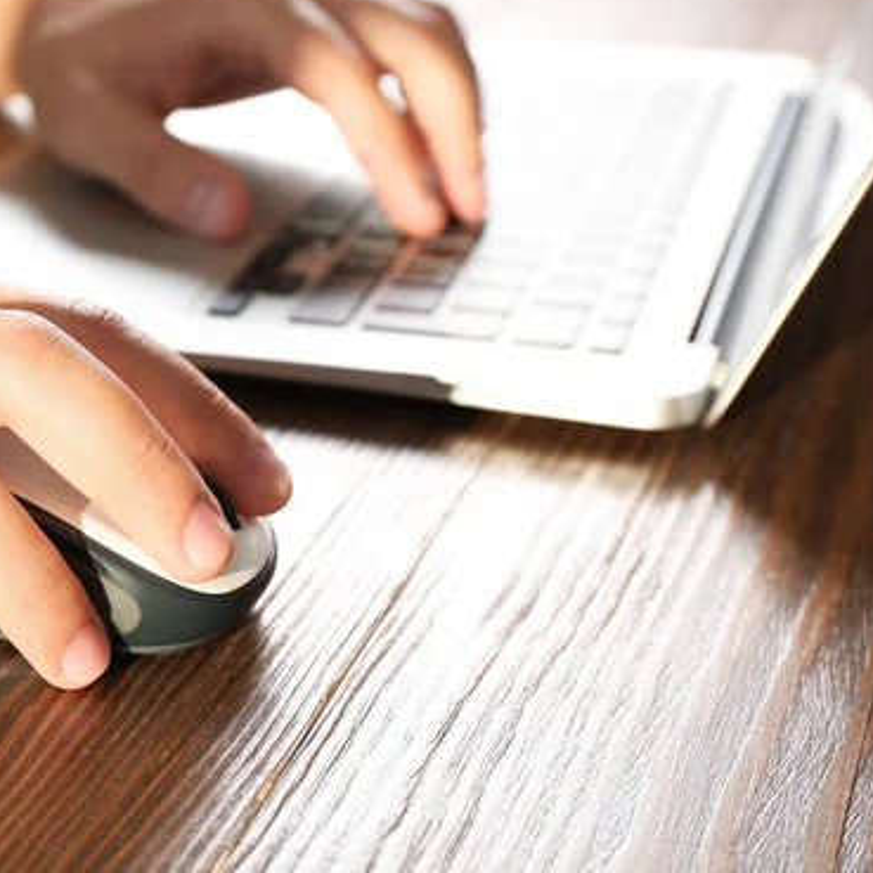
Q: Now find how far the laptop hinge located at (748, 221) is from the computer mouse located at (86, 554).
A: 22.2 cm
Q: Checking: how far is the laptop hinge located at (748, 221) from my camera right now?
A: 64.2 cm
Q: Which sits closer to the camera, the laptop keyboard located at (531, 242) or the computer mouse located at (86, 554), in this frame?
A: the computer mouse
